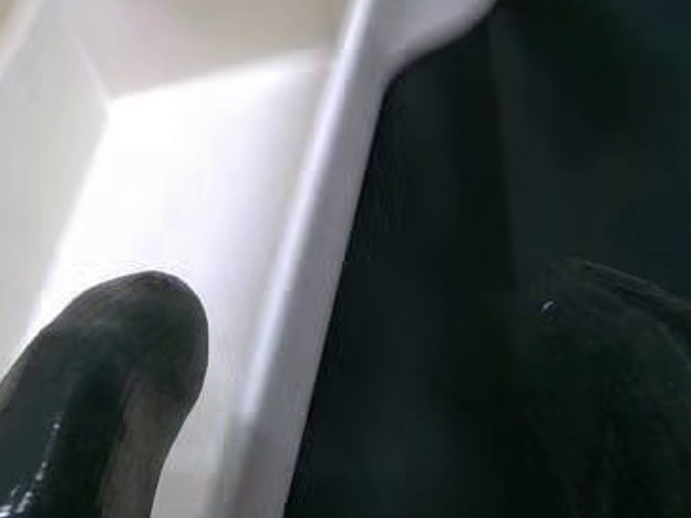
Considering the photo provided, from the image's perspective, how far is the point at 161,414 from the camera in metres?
0.08

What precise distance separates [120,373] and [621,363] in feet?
0.16

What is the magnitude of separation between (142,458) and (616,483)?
0.04 metres

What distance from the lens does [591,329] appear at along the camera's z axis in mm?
82

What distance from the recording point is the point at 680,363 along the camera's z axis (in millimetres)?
71

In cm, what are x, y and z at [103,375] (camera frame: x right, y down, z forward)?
(-2.2, 1.1, 6.9)

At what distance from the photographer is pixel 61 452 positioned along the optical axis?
0.06 meters

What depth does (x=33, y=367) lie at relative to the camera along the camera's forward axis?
6.8 cm

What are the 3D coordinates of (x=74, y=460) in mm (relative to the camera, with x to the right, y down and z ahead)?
(-22, 16, 61)

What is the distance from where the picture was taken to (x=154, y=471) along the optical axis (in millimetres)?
80

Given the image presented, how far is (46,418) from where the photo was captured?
6.2cm

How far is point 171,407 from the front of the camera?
81 mm

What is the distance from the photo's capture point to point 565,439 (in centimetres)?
8.7

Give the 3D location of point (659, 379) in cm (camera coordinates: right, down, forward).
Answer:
(2.8, 1.1, 7.1)
